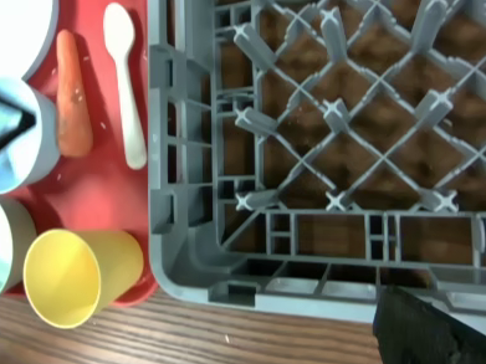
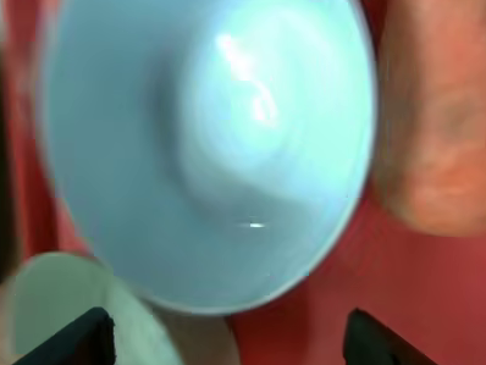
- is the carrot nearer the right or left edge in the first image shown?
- Left
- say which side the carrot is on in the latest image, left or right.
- Right
